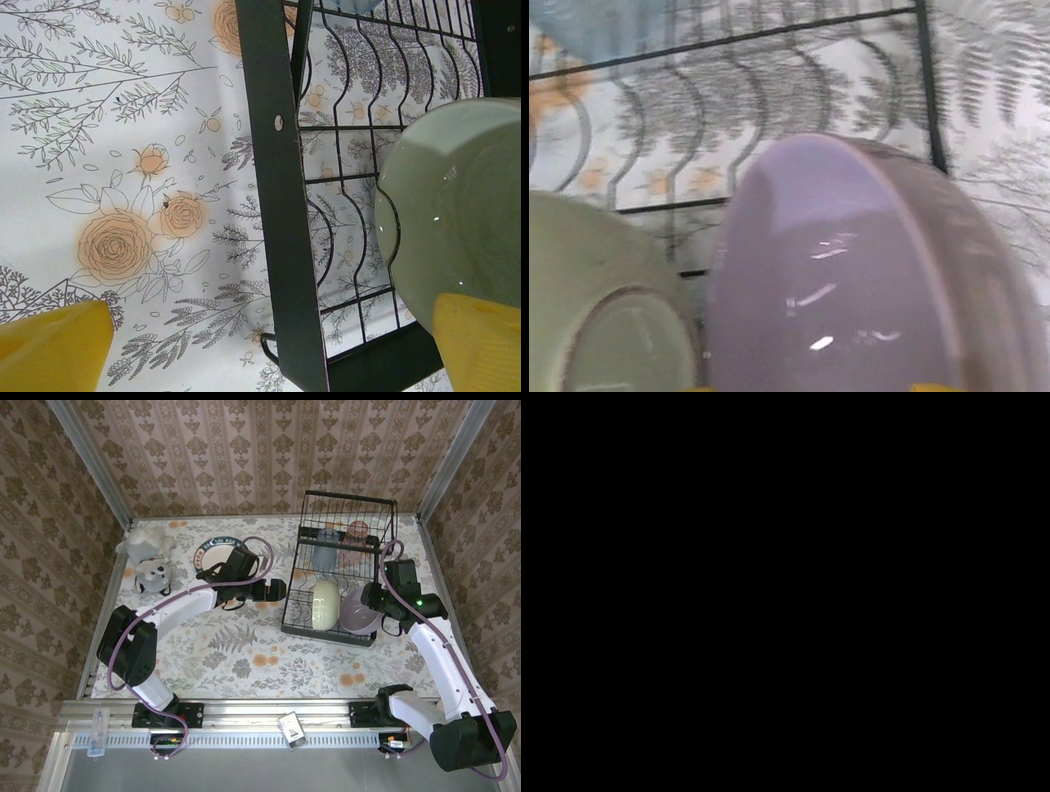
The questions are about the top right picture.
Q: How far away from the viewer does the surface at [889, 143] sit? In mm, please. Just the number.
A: 279
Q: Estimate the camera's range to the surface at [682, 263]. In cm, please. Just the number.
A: 29.5
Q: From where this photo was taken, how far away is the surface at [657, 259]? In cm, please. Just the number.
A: 20.4
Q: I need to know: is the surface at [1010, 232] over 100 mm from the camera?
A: yes
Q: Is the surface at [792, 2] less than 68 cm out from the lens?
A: yes
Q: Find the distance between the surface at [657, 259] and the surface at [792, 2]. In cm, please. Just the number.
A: 18.6
